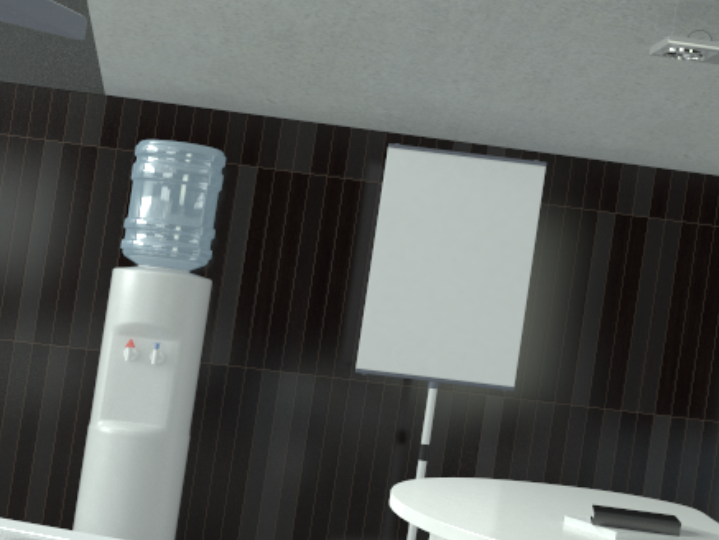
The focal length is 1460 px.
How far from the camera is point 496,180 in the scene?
6.08m

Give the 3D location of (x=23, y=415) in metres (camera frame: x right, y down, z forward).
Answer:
(-1.44, 0.63, 6.27)

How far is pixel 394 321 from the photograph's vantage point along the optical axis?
6.04 metres

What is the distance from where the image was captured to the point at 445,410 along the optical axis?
6439 mm

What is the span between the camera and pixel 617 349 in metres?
6.52

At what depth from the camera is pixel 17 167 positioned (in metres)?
6.30

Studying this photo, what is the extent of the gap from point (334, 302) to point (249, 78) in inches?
42.8

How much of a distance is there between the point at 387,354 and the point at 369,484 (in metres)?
0.71

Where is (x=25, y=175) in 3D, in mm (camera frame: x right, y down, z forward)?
(-1439, -407, 6305)

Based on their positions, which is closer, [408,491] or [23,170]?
[408,491]

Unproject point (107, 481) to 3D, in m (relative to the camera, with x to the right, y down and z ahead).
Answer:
(-1.01, 0.85, 5.84)

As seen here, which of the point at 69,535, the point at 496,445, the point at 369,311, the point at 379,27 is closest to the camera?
the point at 69,535

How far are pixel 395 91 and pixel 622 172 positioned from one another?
1257 mm

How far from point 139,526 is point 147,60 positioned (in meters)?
1.86

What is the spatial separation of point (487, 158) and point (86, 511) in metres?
2.19

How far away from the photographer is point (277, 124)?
6419mm

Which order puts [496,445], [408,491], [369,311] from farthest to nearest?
1. [496,445]
2. [369,311]
3. [408,491]

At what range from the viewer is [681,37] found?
460cm

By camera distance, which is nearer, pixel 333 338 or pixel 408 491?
pixel 408 491

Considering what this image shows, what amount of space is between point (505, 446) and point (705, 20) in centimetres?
234

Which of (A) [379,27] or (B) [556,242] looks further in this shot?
(B) [556,242]

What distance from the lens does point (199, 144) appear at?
6.38 m

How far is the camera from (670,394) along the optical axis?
6.54m
